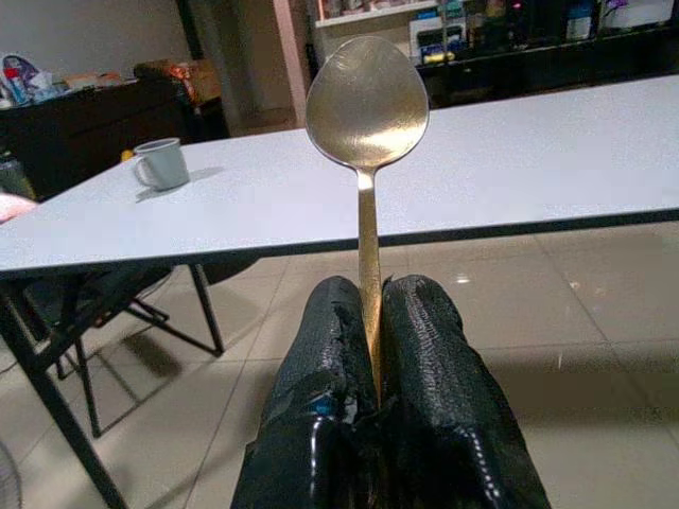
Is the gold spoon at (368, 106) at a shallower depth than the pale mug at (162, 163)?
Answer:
yes
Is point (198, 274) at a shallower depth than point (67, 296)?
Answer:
no
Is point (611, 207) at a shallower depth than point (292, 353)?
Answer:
no
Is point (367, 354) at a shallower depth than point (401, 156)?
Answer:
yes
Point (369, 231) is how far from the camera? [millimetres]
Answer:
126
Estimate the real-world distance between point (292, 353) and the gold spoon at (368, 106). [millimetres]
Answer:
94
